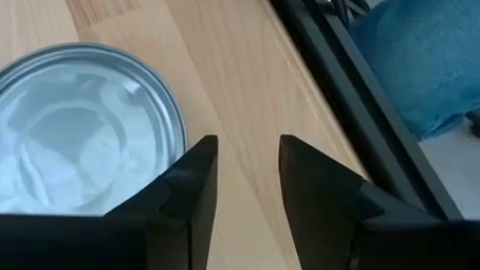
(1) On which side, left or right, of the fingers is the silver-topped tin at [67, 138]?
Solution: left
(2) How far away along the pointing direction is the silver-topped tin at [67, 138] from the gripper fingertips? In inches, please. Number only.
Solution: 1.3
